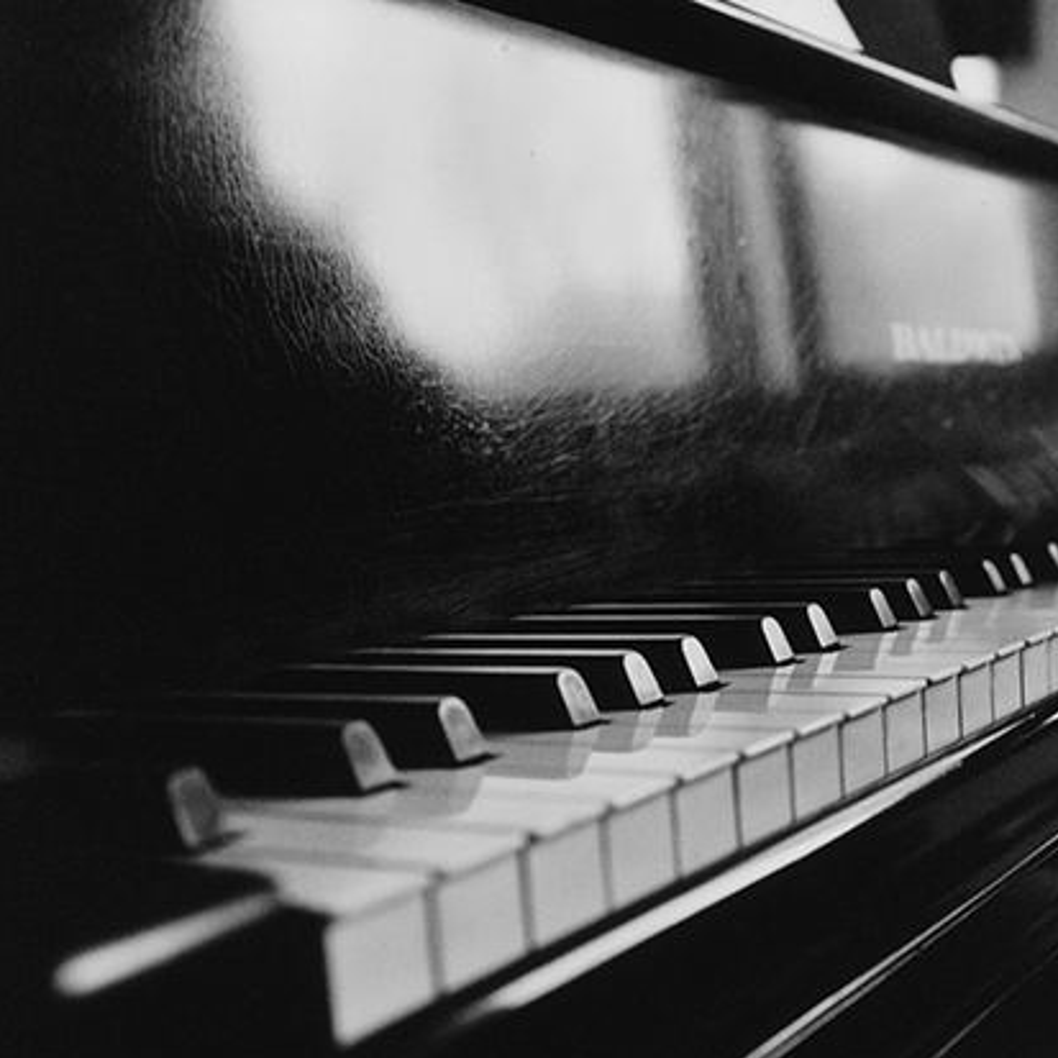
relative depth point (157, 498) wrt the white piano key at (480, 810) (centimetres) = 12.4
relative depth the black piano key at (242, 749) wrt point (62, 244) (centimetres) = -8.2
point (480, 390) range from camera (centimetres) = 75.1
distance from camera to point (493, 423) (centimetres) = 75.7
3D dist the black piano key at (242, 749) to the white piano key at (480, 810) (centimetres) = 6.9
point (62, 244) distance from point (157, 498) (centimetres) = 8.0
